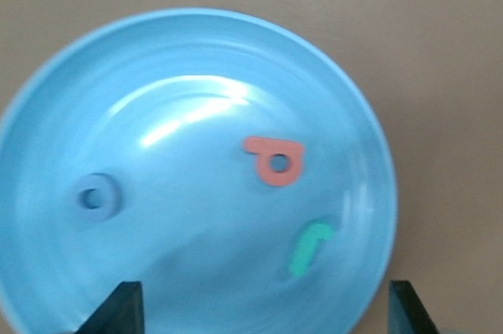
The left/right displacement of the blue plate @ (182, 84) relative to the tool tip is 0.048 m to the left.
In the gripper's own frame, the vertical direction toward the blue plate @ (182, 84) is up.
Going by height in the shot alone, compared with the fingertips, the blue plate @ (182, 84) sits higher.
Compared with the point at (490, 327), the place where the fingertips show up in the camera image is higher.
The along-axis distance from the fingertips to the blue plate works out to 0.061 m.
